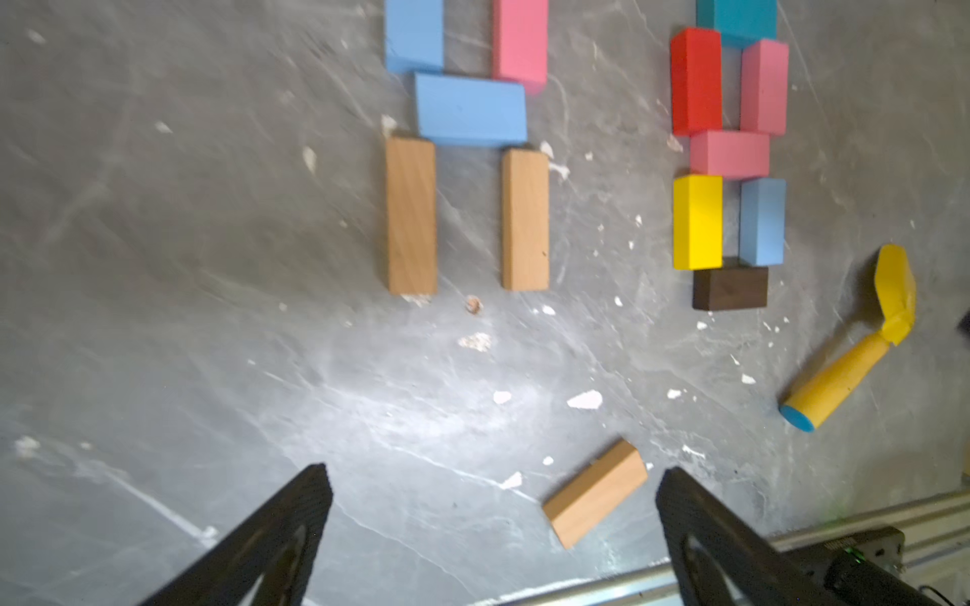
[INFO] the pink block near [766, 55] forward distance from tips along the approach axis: 228 millimetres
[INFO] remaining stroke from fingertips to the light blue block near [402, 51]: 143 millimetres
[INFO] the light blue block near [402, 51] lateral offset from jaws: left by 43 millimetres
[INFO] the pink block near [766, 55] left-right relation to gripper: right
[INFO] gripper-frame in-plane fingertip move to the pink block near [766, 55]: right by 201 millimetres, up by 122 millimetres
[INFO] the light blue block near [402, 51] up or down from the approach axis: up
